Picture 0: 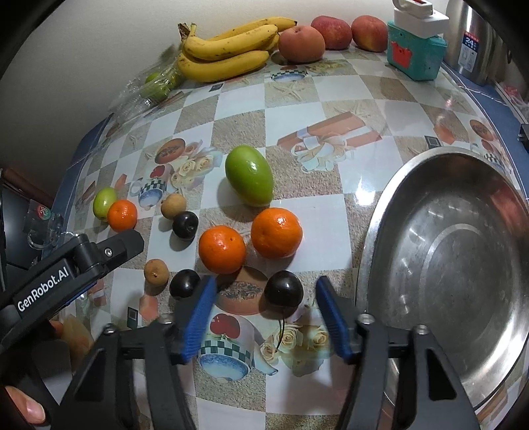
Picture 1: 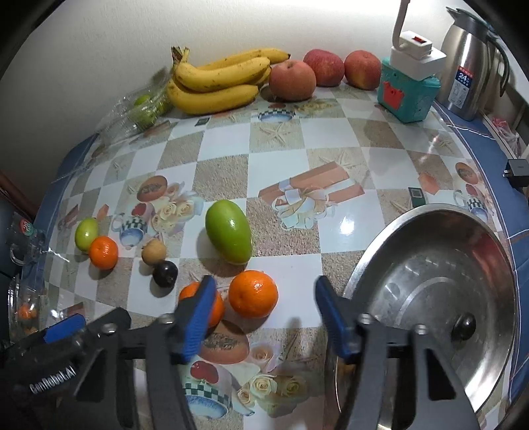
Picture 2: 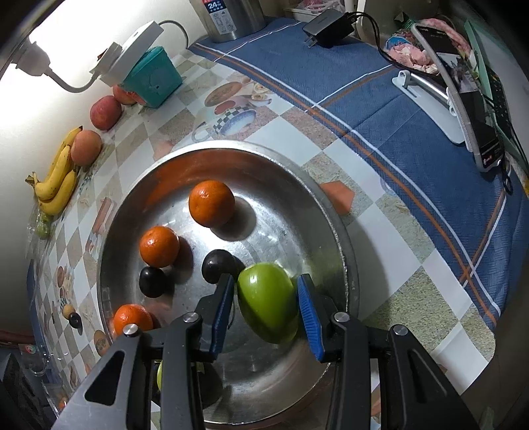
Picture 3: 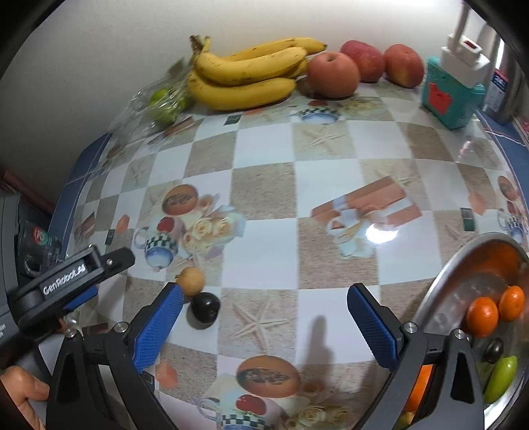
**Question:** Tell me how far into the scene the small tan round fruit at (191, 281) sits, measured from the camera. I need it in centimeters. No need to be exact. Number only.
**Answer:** 16

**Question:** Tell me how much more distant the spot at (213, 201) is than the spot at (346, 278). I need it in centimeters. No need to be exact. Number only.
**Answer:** 6

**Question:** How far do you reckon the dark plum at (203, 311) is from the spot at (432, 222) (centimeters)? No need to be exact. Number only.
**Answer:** 22

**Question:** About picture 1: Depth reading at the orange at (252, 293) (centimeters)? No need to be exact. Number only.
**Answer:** 13

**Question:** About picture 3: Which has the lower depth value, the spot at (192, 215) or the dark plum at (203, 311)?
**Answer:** dark plum at (203, 311)

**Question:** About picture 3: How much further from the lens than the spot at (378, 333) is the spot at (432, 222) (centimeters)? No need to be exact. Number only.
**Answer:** 7

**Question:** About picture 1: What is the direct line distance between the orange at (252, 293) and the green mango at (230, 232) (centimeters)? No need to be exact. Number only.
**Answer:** 5

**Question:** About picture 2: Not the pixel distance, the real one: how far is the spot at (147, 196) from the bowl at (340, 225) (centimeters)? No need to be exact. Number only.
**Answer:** 18

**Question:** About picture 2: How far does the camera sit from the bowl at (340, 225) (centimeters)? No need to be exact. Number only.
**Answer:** 11

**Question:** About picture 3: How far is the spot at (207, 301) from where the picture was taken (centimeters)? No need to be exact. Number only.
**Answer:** 15

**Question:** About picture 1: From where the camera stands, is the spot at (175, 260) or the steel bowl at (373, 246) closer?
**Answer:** steel bowl at (373, 246)

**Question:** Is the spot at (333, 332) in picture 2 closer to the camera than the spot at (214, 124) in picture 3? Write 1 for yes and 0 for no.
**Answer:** 1

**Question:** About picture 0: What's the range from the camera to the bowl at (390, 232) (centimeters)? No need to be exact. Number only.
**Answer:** 12

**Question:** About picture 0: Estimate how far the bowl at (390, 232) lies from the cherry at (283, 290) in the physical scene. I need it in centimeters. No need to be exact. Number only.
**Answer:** 9

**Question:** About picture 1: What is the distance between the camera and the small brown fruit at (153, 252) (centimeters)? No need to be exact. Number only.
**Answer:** 17

